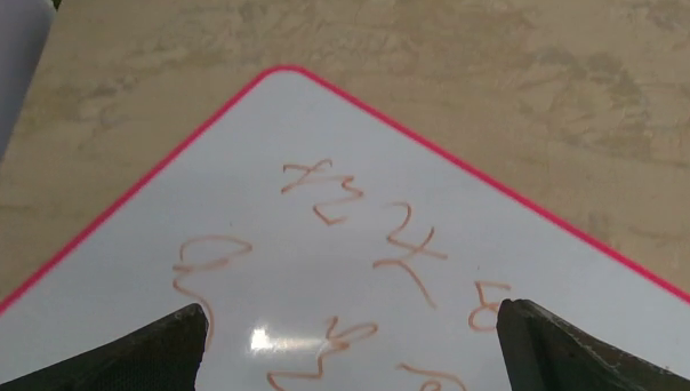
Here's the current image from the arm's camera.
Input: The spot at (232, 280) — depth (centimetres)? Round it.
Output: Roughly 29 centimeters.
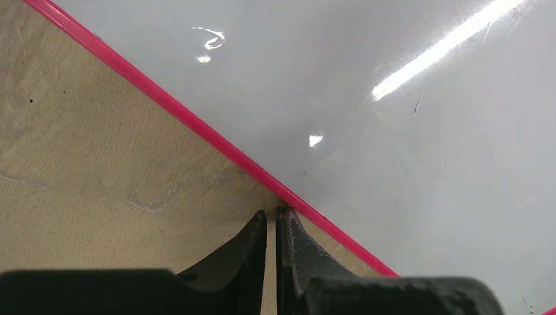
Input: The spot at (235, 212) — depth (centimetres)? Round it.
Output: Roughly 15 centimeters.
